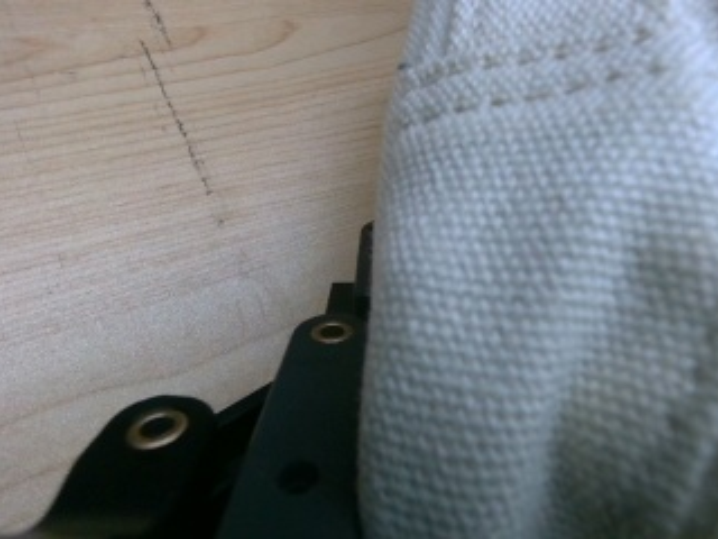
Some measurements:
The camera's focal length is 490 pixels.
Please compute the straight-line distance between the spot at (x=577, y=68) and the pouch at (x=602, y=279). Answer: 0.027 m or so.
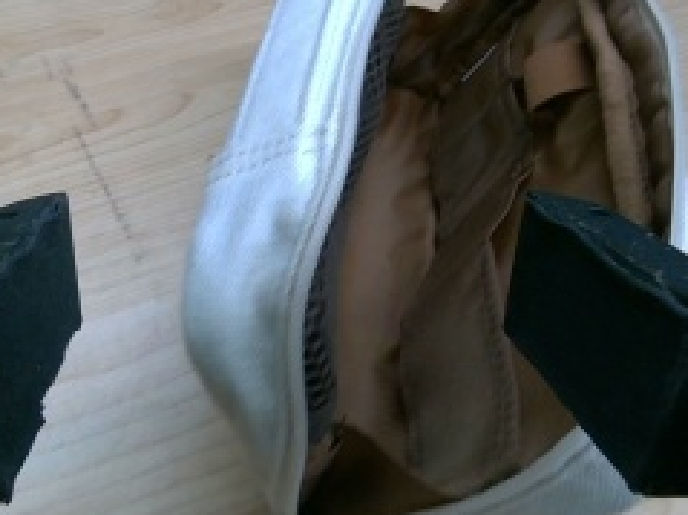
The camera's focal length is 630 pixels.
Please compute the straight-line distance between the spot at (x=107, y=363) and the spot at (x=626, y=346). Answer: 0.160 m or so.
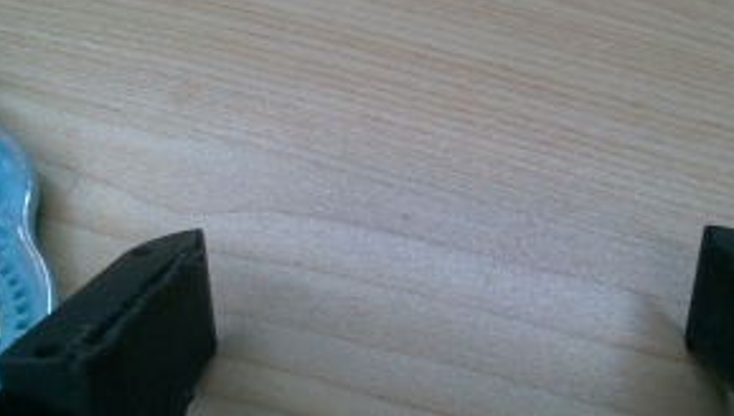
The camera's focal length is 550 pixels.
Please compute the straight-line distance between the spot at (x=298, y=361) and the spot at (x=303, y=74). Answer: 0.068 m or so.
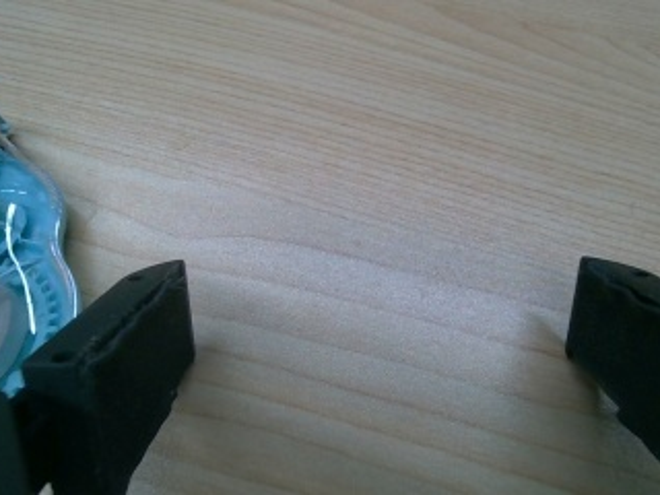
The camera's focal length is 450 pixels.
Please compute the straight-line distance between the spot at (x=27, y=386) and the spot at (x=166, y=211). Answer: 0.071 m or so.
